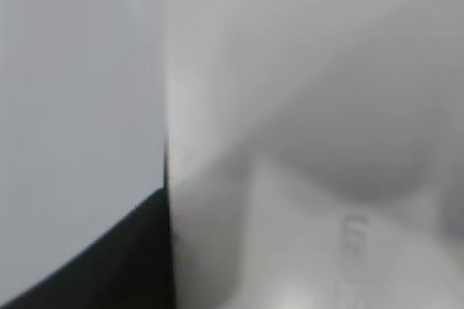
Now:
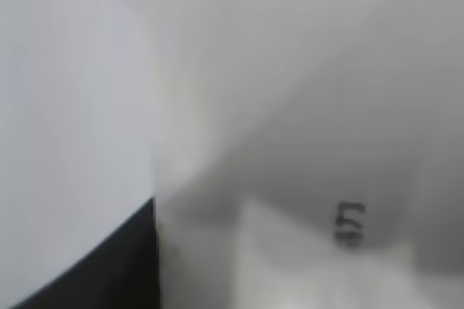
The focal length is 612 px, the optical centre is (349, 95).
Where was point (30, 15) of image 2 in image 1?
out of view
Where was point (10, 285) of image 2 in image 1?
out of view
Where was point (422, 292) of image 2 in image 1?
out of view
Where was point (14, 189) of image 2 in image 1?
out of view
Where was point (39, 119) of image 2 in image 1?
out of view
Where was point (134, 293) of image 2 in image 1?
on the gripper
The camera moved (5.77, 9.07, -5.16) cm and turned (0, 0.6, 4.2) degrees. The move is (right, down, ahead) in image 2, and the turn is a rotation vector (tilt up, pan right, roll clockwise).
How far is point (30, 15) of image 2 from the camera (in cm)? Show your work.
In image 1: out of view, so can't triangulate
Depth ≈ 20.1 cm
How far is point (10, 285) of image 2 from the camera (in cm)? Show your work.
In image 1: out of view, so can't triangulate
Depth ≈ 22.9 cm
